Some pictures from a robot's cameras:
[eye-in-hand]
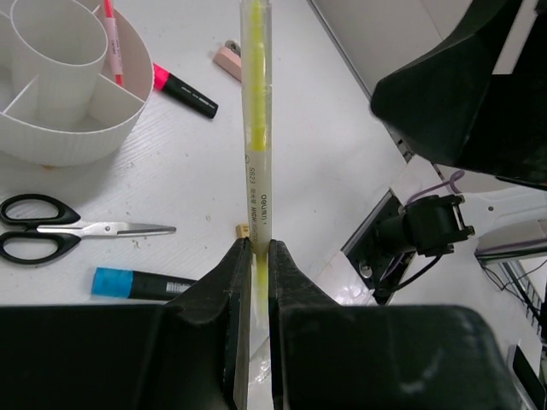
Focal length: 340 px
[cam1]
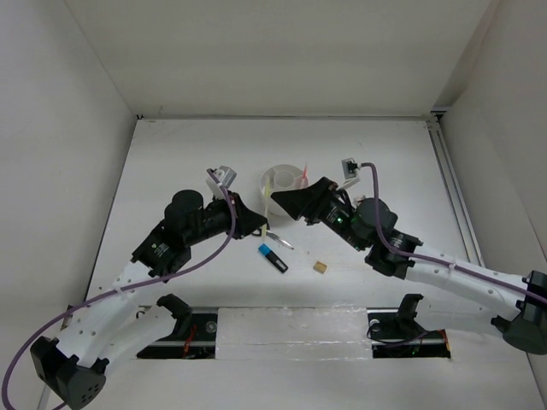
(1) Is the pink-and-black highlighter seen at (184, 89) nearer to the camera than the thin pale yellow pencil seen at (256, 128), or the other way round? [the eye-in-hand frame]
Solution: the thin pale yellow pencil
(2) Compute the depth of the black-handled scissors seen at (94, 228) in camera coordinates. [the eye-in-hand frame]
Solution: 12.8 in
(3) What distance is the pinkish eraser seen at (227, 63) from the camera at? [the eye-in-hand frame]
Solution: 18.6 in
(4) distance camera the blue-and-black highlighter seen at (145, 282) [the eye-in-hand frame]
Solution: 12.9 in
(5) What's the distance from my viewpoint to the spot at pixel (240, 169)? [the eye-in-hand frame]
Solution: 17.9 in
